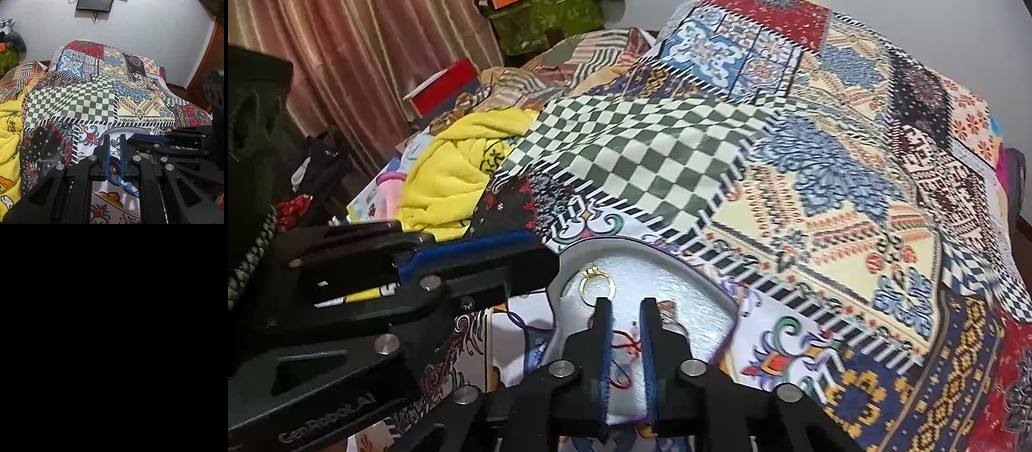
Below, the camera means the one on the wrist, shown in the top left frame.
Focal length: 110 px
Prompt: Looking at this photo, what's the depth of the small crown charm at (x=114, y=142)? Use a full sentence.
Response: Seen from the camera, the small crown charm at (x=114, y=142) lies at a depth of 0.181m.

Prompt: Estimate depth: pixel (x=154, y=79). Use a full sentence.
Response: As far as I can tell, pixel (x=154, y=79) is 0.637m from the camera.

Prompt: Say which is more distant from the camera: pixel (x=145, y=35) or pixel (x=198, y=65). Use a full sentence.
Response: Looking at pixel (x=145, y=35) and pixel (x=198, y=65), the one further back is pixel (x=198, y=65).

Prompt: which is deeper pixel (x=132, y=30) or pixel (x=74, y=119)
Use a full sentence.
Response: Of pixel (x=132, y=30) and pixel (x=74, y=119), the one farther from the camera is pixel (x=132, y=30).

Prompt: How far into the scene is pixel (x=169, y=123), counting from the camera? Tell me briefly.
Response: The scene depth at pixel (x=169, y=123) is 0.255m.

